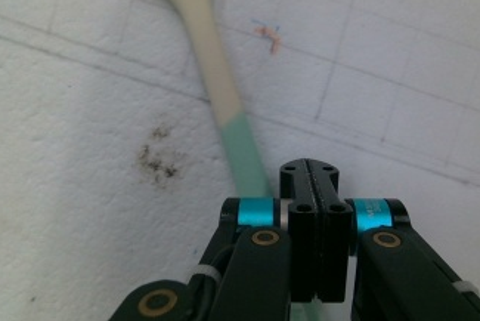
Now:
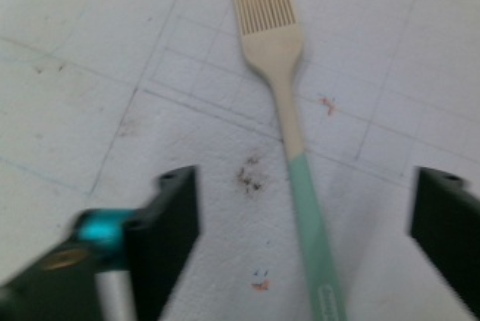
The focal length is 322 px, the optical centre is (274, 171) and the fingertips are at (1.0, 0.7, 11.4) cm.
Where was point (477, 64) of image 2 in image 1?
out of view
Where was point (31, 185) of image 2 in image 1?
out of view
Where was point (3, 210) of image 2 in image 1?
out of view
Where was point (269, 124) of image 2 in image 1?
[181, 75]
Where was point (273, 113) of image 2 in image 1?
[187, 55]
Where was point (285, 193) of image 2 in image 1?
[215, 178]
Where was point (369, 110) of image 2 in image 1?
[333, 43]
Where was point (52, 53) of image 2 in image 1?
out of view
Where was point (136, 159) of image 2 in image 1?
out of view
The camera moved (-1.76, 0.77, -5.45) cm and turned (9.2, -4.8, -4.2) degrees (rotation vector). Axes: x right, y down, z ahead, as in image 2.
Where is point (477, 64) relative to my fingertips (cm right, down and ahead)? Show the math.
In image 1: out of view, so can't triangulate
Depth: about 16.5 cm
Right of the camera = (x - centre x) * depth / focal length = (477 - 274) * 16.5 / 322 = 10.4 cm
Down from the camera = (y - centre y) * depth / focal length = (64 - 171) * 16.5 / 322 = -5.5 cm
From the fingertips = (right, down, depth) - fingertips = (10.4, -5.5, 16.5) - (1.0, 0.7, 11.4) = (9.4, -6.2, 5.1) cm
Between the fingers? no
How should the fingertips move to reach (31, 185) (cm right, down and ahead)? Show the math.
In image 1: out of view, so can't triangulate
Depth: about 17.4 cm
Right of the camera: about -13.3 cm
Down from the camera: about 0.8 cm
From the fingertips = (right, down, depth) - fingertips = (-13.3, 0.8, 17.4) - (1.0, 0.7, 11.4) = (-14.3, 0.1, 6.0) cm
Between the fingers? no
